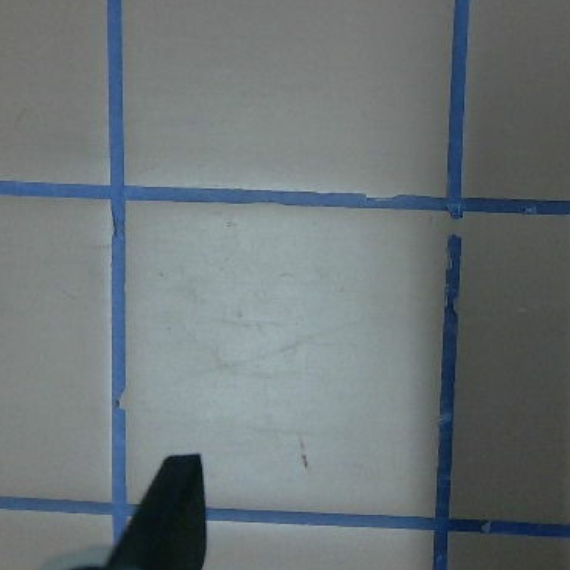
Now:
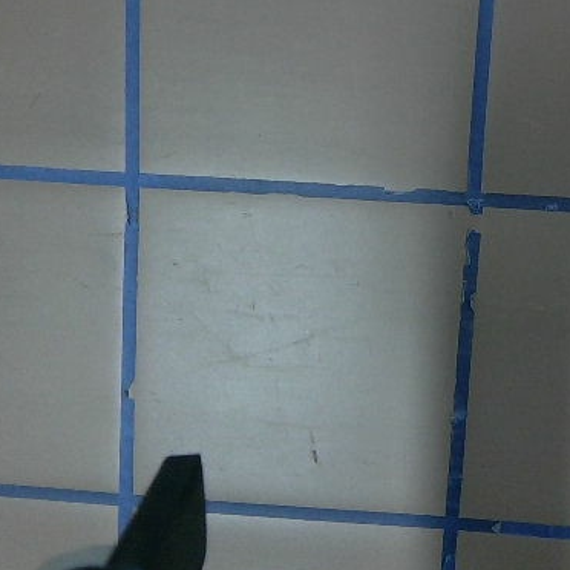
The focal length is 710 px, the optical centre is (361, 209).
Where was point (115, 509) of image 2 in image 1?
[110, 518]
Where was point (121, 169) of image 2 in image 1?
[107, 182]
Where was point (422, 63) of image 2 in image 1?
[400, 72]
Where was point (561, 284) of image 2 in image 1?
[542, 286]
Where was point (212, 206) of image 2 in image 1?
[197, 216]
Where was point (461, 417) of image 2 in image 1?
[448, 419]
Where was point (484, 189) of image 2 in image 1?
[464, 194]
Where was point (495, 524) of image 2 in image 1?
[485, 524]
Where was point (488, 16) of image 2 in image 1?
[463, 24]
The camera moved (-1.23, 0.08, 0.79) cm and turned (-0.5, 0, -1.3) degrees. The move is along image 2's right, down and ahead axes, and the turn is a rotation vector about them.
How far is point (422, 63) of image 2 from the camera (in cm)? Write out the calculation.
In image 1: (400, 72)
Lens distortion: small
Without the rotation = (400, 72) rotated by (0.5, 0, 1.3) degrees = (403, 66)
Shift in x = 403 - 422 = -19 px
Pixels from centre = 403 - 361 = 42 px
Depth = (focal length * move right - pixels from centre * move ahead) / shift = (710 * (-1.23) - 42 * 0.79) / (-19) = (-873.3 - 33.18) / (-19) = -906.48 / (-19) = 47.7 cm
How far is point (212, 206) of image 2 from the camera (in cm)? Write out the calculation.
In image 1: (197, 216)
Lens distortion: small
Without the rotation = (197, 216) rotated by (0.5, 0, 1.3) degrees = (197, 206)
Shift in x = 197 - 212 = -15 px
Pixels from centre = 197 - 361 = -164 px
Depth = (focal length * move right - pixels from centre * move ahead) / shift = (710 * (-1.23) - (-164) * 0.79) / (-15) = (-873.3 - (-129.56)) / (-15) = -743.74 / (-15) = 49.6 cm
